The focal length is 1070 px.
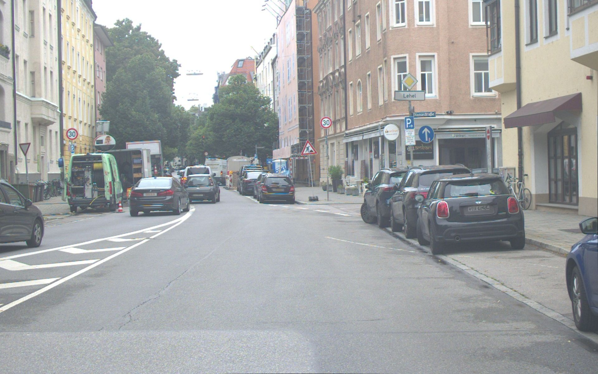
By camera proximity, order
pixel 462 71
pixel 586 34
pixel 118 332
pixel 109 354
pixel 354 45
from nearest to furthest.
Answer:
pixel 109 354
pixel 118 332
pixel 586 34
pixel 462 71
pixel 354 45

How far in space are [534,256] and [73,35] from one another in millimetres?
64620

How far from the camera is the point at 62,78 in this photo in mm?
67917

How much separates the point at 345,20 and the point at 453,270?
58780mm

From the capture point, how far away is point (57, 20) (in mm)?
65199

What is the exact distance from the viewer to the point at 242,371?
27.7 feet

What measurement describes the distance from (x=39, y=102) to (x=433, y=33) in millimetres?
23629

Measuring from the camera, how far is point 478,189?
19653 mm

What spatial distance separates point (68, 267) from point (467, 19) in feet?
122

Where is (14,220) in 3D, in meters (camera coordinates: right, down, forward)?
(-5.44, 0.71, 20.55)

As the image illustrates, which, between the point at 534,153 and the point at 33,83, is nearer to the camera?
the point at 534,153

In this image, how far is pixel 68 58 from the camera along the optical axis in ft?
245

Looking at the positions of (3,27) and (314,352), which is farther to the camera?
(3,27)

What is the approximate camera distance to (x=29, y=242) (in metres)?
21.5

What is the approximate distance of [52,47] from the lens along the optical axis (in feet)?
206

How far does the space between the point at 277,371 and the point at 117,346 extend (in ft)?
6.19

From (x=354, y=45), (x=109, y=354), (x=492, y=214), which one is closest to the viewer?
(x=109, y=354)

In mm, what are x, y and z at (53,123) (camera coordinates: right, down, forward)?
(-14951, -3648, 65591)

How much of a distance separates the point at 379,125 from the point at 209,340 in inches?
1985

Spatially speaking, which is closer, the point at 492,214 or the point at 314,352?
the point at 314,352

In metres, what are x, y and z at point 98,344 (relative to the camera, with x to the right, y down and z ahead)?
(-1.82, 1.47, 9.80)

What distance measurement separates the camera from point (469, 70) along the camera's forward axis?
51.8m

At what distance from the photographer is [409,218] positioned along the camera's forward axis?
1009 inches
